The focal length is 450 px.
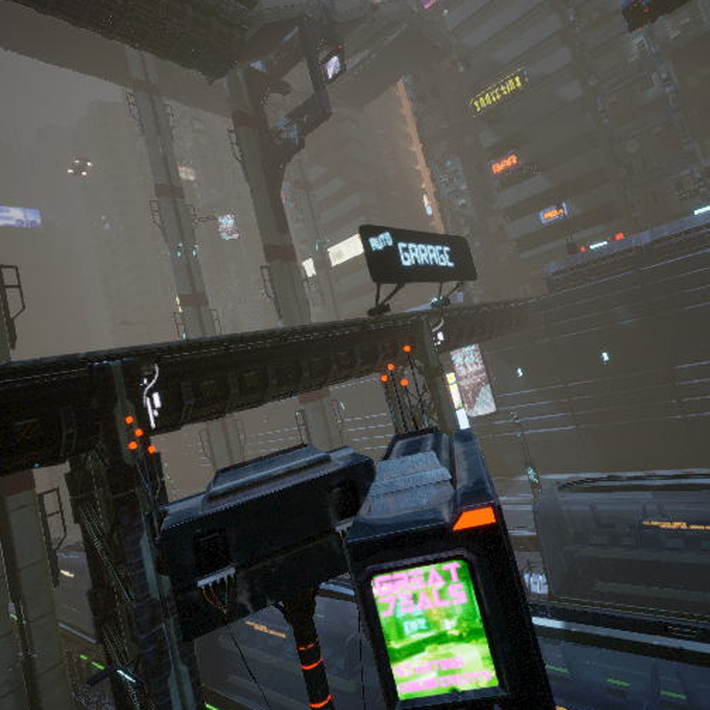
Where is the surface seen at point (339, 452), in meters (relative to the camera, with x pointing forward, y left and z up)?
(6.84, 0.22, -1.42)

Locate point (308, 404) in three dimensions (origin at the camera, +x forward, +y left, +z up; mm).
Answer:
(27652, 2765, -2875)

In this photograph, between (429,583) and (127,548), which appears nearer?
(429,583)

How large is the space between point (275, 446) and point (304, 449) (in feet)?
151

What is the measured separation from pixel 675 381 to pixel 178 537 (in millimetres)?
29175

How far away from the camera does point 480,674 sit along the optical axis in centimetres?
324

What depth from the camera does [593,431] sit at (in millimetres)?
29052

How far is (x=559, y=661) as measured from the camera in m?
9.92

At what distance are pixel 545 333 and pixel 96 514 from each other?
26.9m

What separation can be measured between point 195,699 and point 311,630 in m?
7.16

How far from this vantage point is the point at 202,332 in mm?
35401

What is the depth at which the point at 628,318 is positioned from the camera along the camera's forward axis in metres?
26.7

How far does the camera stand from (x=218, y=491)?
5.63 meters

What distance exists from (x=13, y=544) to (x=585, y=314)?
1205 inches

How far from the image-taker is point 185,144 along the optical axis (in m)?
73.9

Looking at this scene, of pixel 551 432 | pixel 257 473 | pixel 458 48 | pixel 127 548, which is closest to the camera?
pixel 257 473

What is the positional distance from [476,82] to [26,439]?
44.2 m

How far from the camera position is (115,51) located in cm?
3701

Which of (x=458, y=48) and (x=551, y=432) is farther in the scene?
(x=458, y=48)

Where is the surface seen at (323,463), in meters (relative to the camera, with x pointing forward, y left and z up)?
(6.06, 0.40, -1.40)

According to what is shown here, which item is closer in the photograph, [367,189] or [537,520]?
[537,520]

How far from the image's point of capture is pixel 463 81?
4038cm

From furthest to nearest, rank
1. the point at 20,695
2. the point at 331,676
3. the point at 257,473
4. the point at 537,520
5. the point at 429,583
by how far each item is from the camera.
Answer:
the point at 20,695 → the point at 537,520 → the point at 331,676 → the point at 257,473 → the point at 429,583
